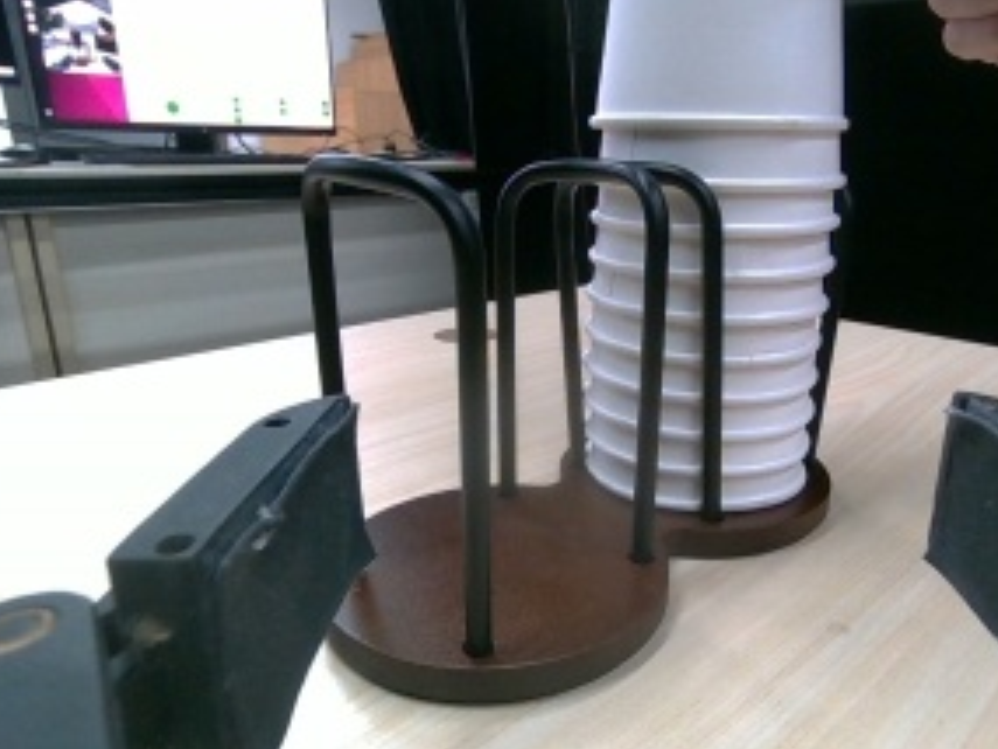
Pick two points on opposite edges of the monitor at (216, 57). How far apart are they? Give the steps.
True size ~ 61.4 cm
Edge pixels: (26, 57), (330, 57)
Size in the image = 330 - 26 = 304 px
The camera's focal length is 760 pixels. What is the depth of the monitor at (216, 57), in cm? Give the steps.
Distance from the camera = focal length * true size / size in the image = 760 * 61.4 / 304 = 153.5 cm
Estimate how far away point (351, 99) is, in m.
2.11
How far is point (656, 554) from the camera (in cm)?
24.3
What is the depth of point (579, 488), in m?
0.29
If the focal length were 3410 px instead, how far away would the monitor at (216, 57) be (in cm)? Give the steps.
Distance from the camera = focal length * true size / size in the image = 3410 * 61.4 / 304 = 688.7 cm
